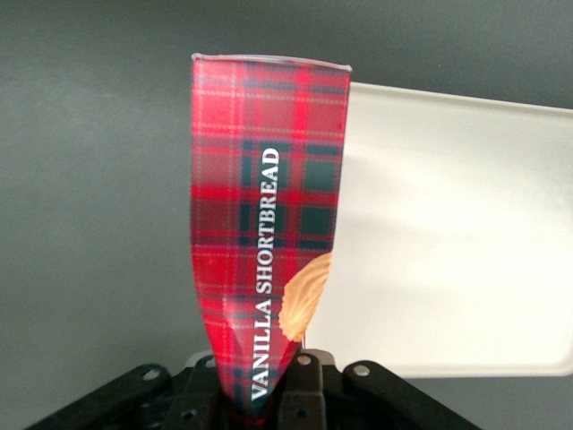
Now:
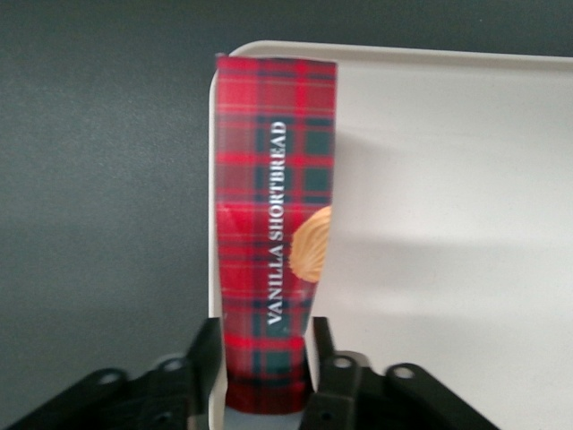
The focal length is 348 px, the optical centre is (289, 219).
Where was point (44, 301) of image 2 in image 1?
[108, 253]
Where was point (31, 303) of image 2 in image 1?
[99, 254]
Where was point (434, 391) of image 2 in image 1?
on the gripper
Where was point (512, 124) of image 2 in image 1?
[453, 145]
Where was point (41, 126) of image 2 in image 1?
[111, 124]
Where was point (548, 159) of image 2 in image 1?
[476, 171]
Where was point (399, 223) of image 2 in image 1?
[368, 211]
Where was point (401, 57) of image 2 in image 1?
[378, 91]
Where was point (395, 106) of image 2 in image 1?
[371, 126]
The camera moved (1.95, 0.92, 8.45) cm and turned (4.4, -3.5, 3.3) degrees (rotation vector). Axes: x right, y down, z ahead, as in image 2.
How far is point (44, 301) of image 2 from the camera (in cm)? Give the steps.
In image 1: (108, 253)
Lens distortion: small
Corrected for the turn = (108, 253) rotated by (-4.4, 3.5, -3.3) degrees = (135, 288)
Disparity in x = 135 - 44 = 91 px
Pixels from centre = 135 - 289 = -154 px
Depth = (focal length * move right - pixels from centre * move ahead) / disparity = (348 * 1.95 - (-154) * 8.45) / 91 = (678.6 - (-1301.3)) / 91 = 1979.9 / 91 = 21.8 cm
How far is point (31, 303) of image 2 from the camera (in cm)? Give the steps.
In image 1: (99, 254)
Lens distortion: small
Corrected for the turn = (99, 254) rotated by (-4.4, 3.5, -3.3) degrees = (127, 290)
Disparity in x = 127 - 31 = 96 px
Pixels from centre = 127 - 289 = -162 px
Depth = (focal length * move right - pixels from centre * move ahead) / disparity = (348 * 1.95 - (-162) * 8.45) / 96 = (678.6 - (-1368.9)) / 96 = 2047.5 / 96 = 21.3 cm
